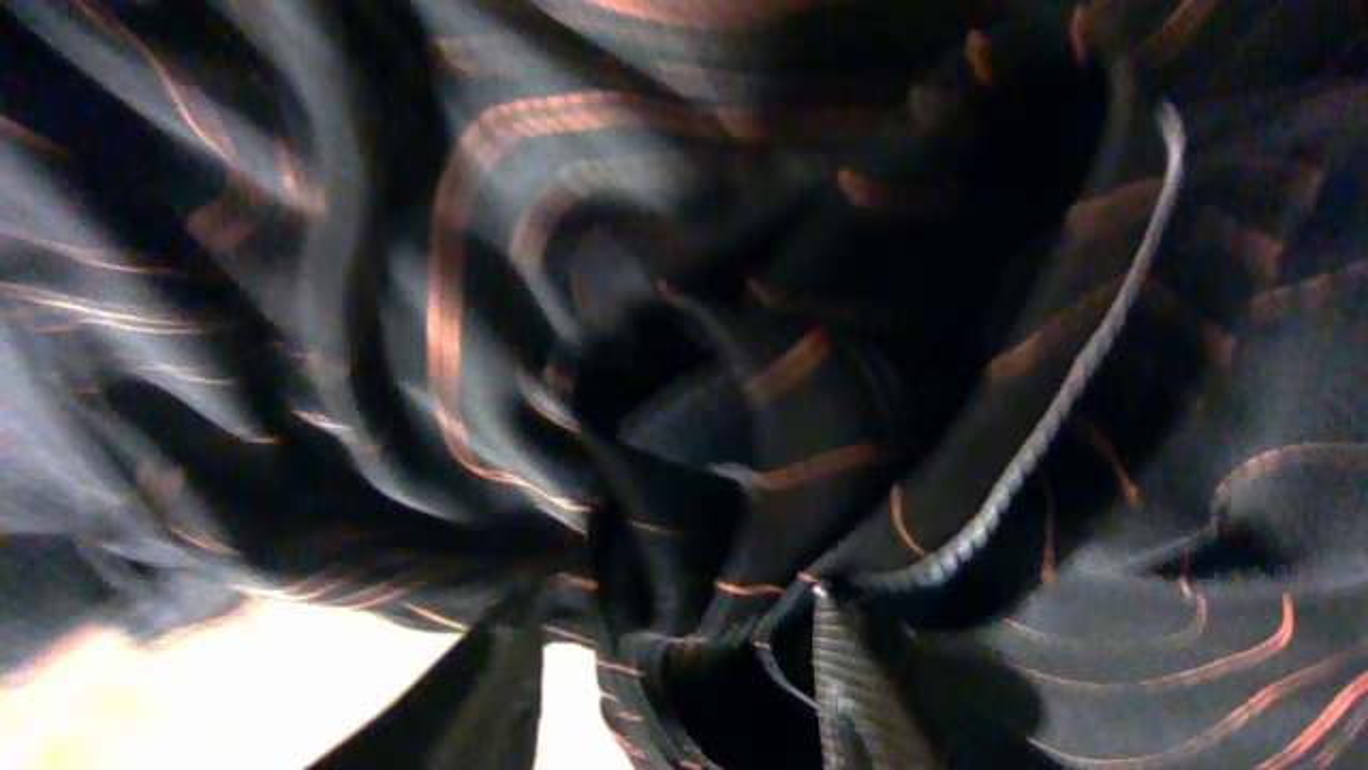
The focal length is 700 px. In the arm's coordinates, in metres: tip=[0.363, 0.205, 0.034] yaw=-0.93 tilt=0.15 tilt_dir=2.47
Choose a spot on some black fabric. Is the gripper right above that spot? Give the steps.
Black fabric: pixel (571, 319)
Going straight down, the gripper lands at: (691, 562)
Gap right in the image: about -0.021 m
Gap up in the image: about 0.034 m
Image right, in the arm's axes = (cos(yaw), sin(yaw)) = (cos(-0.93), sin(-0.93)) = (0.598, -0.802)
Image up, in the arm's axes = (-sin(yaw), cos(yaw)) = (0.802, 0.598)
Move = gap right * image right + gap up * image up = -0.021 * (0.598, -0.802) + 0.034 * (0.802, 0.598) = (0.015, 0.037) m
Goal = tip + move = (0.363, 0.205) + (0.015, 0.037) = (0.378, 0.242) m
Distance to move = sqrt(0.015^2 + 0.037^2) = 0.040 m
Lined up (within 0.02 m)? 0.040 >= 0.02, so no
